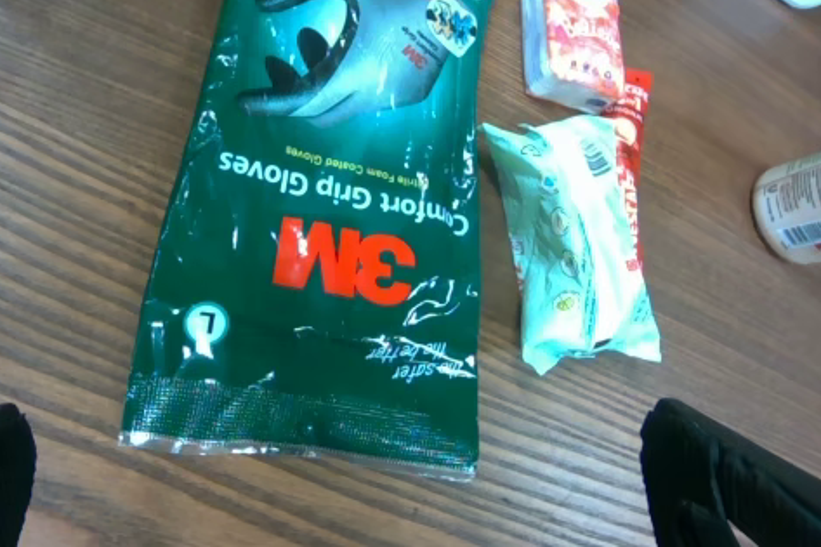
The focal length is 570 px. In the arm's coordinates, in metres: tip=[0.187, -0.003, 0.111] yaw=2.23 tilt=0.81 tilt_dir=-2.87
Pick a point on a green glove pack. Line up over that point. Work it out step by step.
Green glove pack: pixel (304, 353)
Going straight down, the gripper lands at: (222, 412)
Offset right in the picture ≈ 0.029 m
Offset up in the picture ≈ 0.022 m
Picture right, in the arm's axes = (cos(yaw), sin(yaw)) = (cos(2.23), sin(2.23)) = (-0.612, 0.790)
Picture up, in the arm's axes = (-sin(yaw), cos(yaw)) = (-0.790, -0.612)
Move = offset right * picture right + offset up * picture up = 0.029 * (-0.612, 0.790) + 0.022 * (-0.790, -0.612) = (-0.035, 0.009) m
Goal = tip + move = (0.187, -0.003) + (-0.035, 0.009) = (0.152, 0.006) m
Distance to move = sqrt((-0.035)^2 + 0.009^2) = 0.036 m
Lined up already (within 0.02 m)? 0.036 >= 0.02, so no
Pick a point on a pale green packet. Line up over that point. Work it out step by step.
Pale green packet: pixel (585, 297)
Going straight down, the gripper lands at: (222, 412)
Offset right in the picture ≈ 0.149 m
Offset up in the picture ≈ 0.048 m
Picture right, in the arm's axes = (cos(yaw), sin(yaw)) = (cos(2.23), sin(2.23)) = (-0.612, 0.790)
Picture up, in the arm's axes = (-sin(yaw), cos(yaw)) = (-0.790, -0.612)
Move = offset right * picture right + offset up * picture up = 0.149 * (-0.612, 0.790) + 0.048 * (-0.790, -0.612) = (-0.129, 0.088) m
Goal = tip + move = (0.187, -0.003) + (-0.129, 0.088) = (0.058, 0.085) m
Distance to move = sqrt((-0.129)^2 + 0.088^2) = 0.156 m
Lined up already (within 0.02 m)? 0.156 >= 0.02, so no
